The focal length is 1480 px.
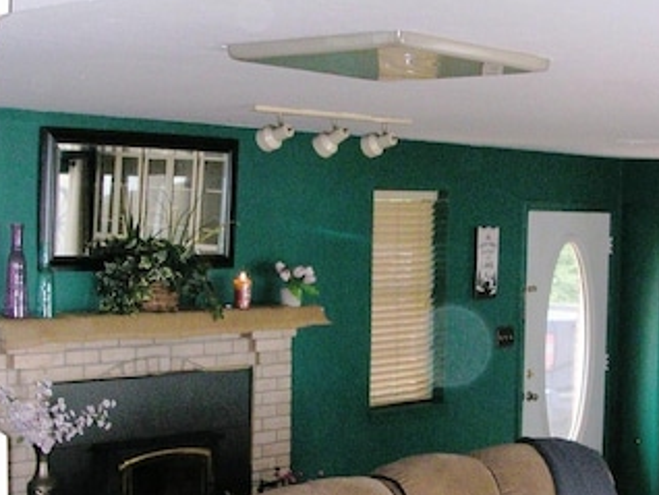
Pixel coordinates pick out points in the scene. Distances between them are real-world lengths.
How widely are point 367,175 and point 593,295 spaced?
222cm

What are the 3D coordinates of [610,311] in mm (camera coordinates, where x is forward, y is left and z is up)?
(9306, -1784, -406)

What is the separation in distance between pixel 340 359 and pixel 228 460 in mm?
963

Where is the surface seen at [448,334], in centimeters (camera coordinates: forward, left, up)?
(816, -66, -48)

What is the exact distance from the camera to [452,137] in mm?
7377

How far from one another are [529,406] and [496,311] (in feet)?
2.28

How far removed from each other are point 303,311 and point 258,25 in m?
4.02

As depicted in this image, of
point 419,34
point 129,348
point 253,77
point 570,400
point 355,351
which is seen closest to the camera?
point 419,34

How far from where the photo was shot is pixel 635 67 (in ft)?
11.8

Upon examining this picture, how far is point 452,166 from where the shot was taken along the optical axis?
320 inches

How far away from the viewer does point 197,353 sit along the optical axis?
6.67 metres

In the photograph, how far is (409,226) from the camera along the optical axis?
26.2ft

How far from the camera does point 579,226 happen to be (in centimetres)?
904

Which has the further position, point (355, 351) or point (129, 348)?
point (355, 351)

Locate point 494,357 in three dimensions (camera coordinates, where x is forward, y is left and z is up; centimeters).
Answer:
(842, -94, -63)

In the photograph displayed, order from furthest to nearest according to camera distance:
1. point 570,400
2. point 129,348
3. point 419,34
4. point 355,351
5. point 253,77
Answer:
1. point 570,400
2. point 355,351
3. point 129,348
4. point 253,77
5. point 419,34

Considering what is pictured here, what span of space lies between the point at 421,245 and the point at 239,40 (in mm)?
4794

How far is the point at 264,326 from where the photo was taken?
6835 mm

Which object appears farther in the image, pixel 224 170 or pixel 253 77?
pixel 224 170

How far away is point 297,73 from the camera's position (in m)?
4.10

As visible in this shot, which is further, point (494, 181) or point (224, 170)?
point (494, 181)

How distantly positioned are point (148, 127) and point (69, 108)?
0.60 metres

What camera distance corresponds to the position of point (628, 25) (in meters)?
2.88
